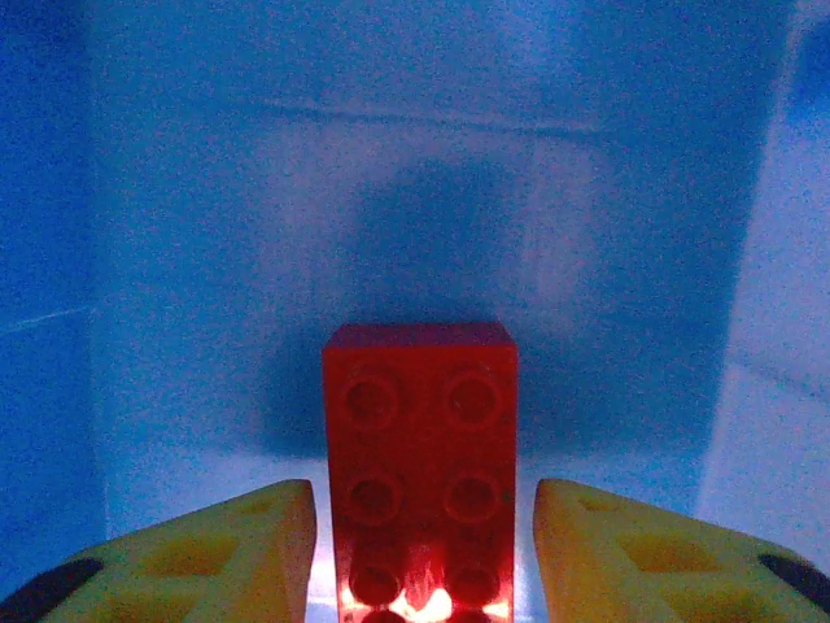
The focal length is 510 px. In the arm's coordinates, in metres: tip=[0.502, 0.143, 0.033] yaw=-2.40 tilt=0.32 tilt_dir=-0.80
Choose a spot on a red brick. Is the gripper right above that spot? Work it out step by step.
Red brick: at (419, 454)
Spot straight below the gripper: (424, 505)
Error right in the image ≈ -0.001 m
Error up in the image ≈ 0.014 m
Image right, in the arm's axes = (cos(yaw), sin(yaw)) = (cos(-2.40), sin(-2.40)) = (-0.737, -0.675)
Image up, in the arm's axes = (-sin(yaw), cos(yaw)) = (0.675, -0.737)
Move = error right × image right + error up × image up = -0.001 × (-0.737, -0.675) + 0.014 × (0.675, -0.737) = (0.010, -0.010) m
New position = tip + move = (0.502, 0.143) + (0.010, -0.010) = (0.512, 0.133) m
Length of the move = √(0.010² + (-0.010)²) = 0.014 m
Lined up (within 0.02 m)? 0.014 < 0.02, so yes
